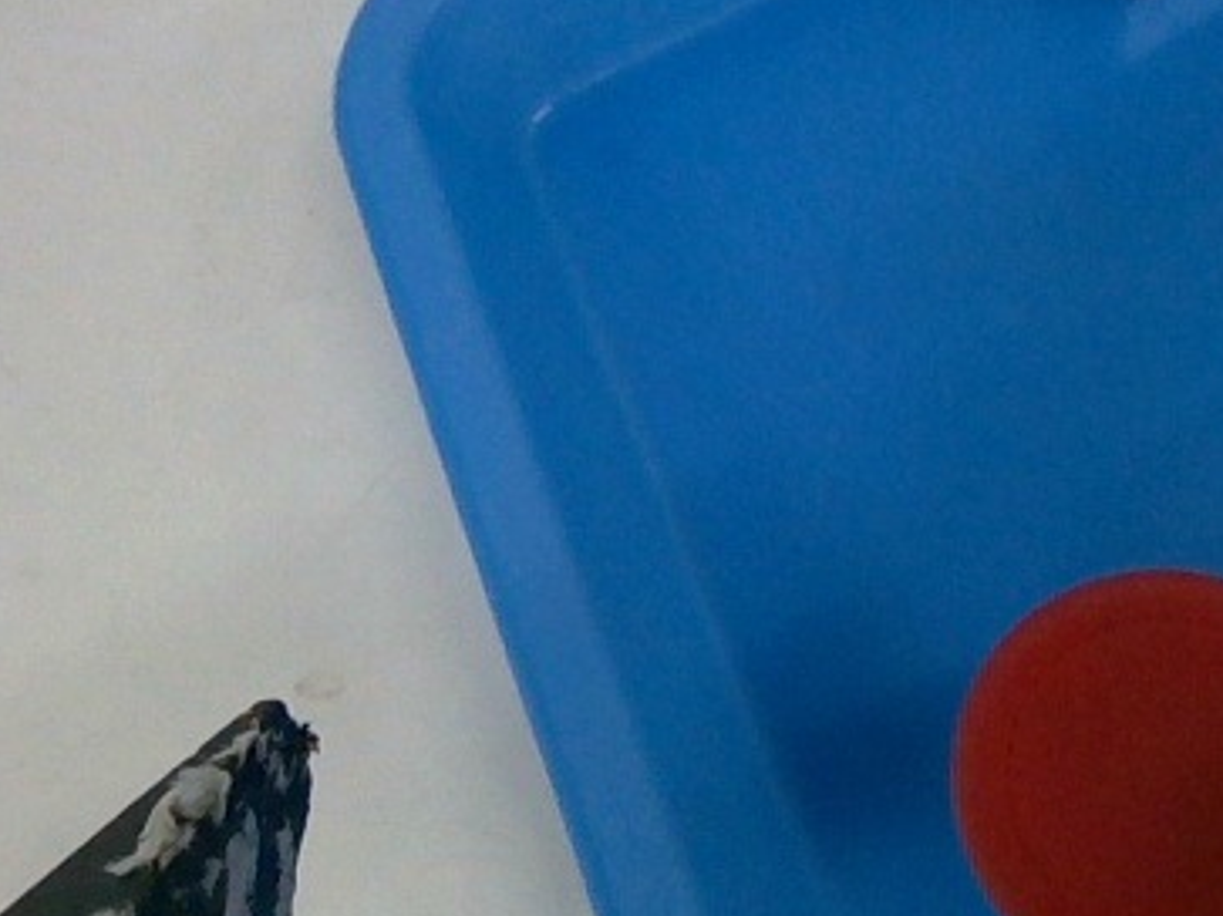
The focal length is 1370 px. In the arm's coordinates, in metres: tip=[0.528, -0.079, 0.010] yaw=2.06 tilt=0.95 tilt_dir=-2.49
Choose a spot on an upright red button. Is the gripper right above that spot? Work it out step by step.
Upright red button: at (1177, 789)
Spot straight below the gripper: (923, 778)
Gap right in the image ≈ 0.021 m
Gap up in the image ≈ -0.002 m
Image right, in the arm's axes = (cos(yaw), sin(yaw)) = (cos(2.06), sin(2.06)) = (-0.470, 0.883)
Image up, in the arm's axes = (-sin(yaw), cos(yaw)) = (-0.883, -0.470)
Move = gap right · image right + gap up · image up = 0.021 · (-0.470, 0.883) + (-0.002) · (-0.883, -0.470) = (-0.008, 0.019) m
Target = tip + move = (0.528, -0.079) + (-0.008, 0.019) = (0.520, -0.060) m
Distance to move = √((-0.008)² + 0.019²) = 0.021 m
Lined up (within 0.02 m)? 0.021 ≥ 0.02, so no
